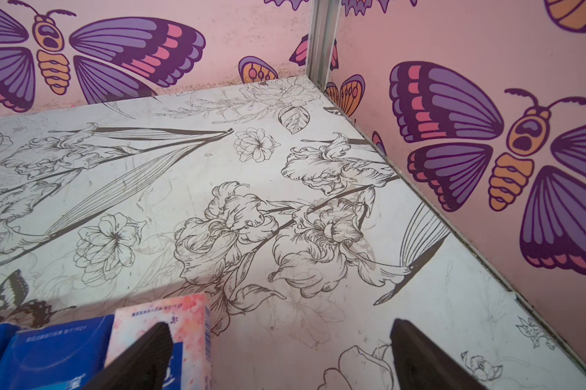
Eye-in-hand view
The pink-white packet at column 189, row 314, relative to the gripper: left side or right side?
left

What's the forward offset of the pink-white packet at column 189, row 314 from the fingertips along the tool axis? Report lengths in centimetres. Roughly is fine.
approximately 3 cm

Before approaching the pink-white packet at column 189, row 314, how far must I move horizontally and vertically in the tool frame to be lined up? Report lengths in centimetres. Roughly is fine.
left 6 cm and down 3 cm

